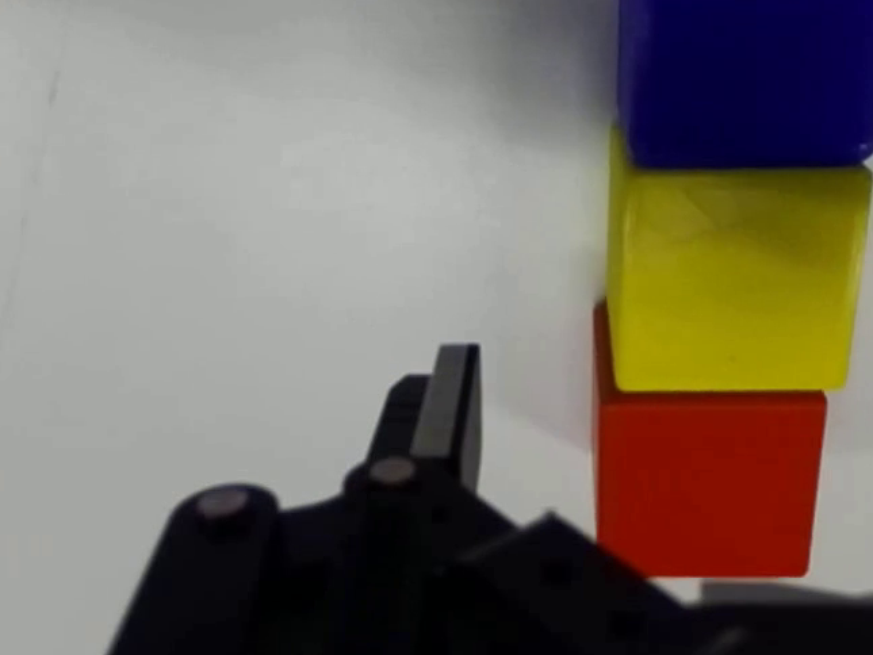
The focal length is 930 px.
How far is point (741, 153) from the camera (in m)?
0.181
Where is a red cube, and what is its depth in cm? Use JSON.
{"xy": [718, 486], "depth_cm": 20.9}
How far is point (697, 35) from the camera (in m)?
0.172
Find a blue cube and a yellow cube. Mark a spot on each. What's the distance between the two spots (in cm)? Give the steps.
Blue cube: at (764, 34), depth ≈ 17.1 cm
Yellow cube: at (745, 276), depth ≈ 19.0 cm
Offset across the image ≈ 4.5 cm
Depth offset = 19.0 - 17.1 = 1.9 cm
Total distance = sqrt(offset across the image^2 + depth offset^2) = sqrt(4.5^2 + 1.9^2) = 4.9 cm
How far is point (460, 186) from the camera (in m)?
0.235
